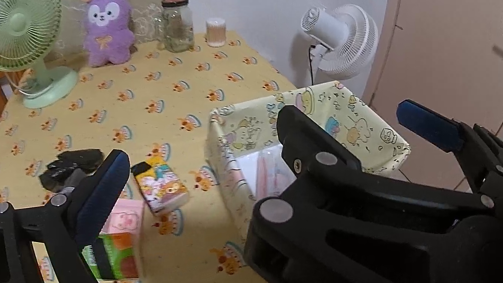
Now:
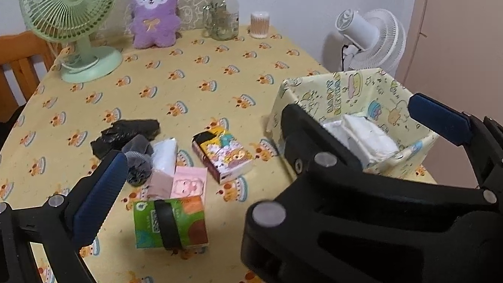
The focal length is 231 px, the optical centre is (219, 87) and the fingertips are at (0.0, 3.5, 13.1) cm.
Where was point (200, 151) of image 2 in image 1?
[136, 183]
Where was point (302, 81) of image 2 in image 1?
[234, 109]
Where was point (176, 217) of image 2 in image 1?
[108, 252]
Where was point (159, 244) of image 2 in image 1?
[97, 275]
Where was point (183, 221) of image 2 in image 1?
[115, 256]
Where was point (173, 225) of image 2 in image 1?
[106, 260]
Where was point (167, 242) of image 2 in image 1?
[103, 274]
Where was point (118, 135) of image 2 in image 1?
[60, 169]
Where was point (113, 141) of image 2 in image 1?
[57, 175]
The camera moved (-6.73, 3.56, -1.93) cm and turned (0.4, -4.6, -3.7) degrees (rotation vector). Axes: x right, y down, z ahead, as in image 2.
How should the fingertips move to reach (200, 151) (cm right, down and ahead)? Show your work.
Match in image 1: (136, 183)
Lens distortion: too large to triangulate
Estimated depth ≈ 28.5 cm
Right of the camera ≈ -2.4 cm
Down from the camera ≈ 8.2 cm
Offset = (right, down, depth) - fingertips = (-2.4, 8.2, 28.5) - (0.0, 3.5, 13.1) = (-2.4, 4.7, 15.4) cm
Would closing now pinch that exact spot? no
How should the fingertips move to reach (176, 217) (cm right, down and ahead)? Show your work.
Match in image 1: (108, 252)
Lens distortion: too large to triangulate
Estimated depth ≈ 19.6 cm
Right of the camera ≈ -4.2 cm
Down from the camera ≈ 12.6 cm
Offset = (right, down, depth) - fingertips = (-4.2, 12.6, 19.6) - (0.0, 3.5, 13.1) = (-4.2, 9.1, 6.5) cm
Would closing now pinch that exact spot? no
